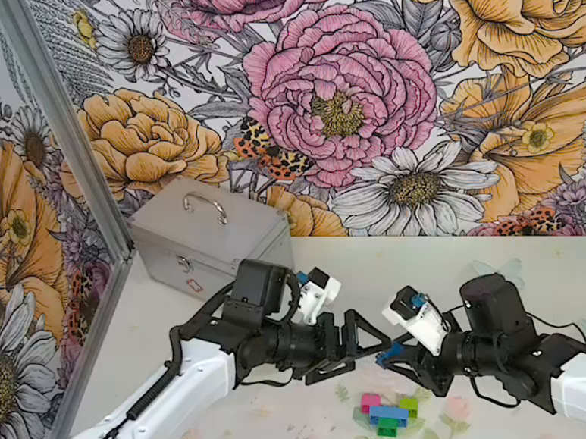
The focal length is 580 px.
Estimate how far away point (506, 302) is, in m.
0.662
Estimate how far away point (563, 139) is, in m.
1.092
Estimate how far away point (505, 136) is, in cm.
107.6
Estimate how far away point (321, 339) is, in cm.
73.9
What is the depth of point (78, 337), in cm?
111.0
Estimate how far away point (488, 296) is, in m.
0.663
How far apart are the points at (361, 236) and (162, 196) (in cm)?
42.4
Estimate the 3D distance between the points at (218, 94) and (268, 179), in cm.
19.8
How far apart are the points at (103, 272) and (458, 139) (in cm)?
77.8
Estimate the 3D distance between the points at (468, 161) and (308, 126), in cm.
31.5
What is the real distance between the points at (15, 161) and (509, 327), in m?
0.803
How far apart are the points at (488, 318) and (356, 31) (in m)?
0.540
